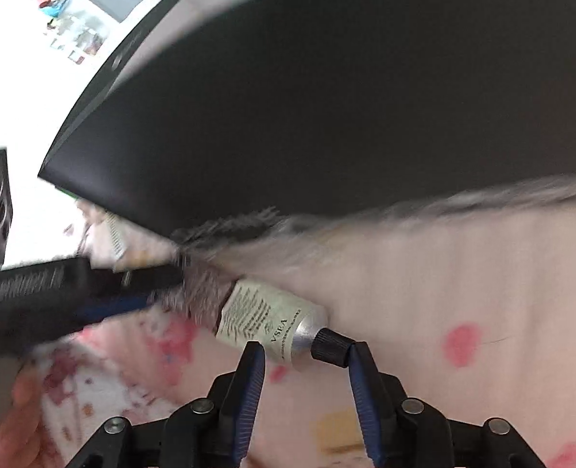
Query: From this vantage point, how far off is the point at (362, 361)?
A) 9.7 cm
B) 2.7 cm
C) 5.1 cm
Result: A) 9.7 cm
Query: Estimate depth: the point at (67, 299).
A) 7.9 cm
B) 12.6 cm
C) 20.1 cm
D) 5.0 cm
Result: B) 12.6 cm
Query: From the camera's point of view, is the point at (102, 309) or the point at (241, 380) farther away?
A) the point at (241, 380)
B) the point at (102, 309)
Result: B) the point at (102, 309)
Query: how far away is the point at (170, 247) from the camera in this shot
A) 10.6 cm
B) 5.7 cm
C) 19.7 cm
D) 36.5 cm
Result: C) 19.7 cm
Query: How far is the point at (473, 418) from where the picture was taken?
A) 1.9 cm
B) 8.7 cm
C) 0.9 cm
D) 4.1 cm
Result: B) 8.7 cm
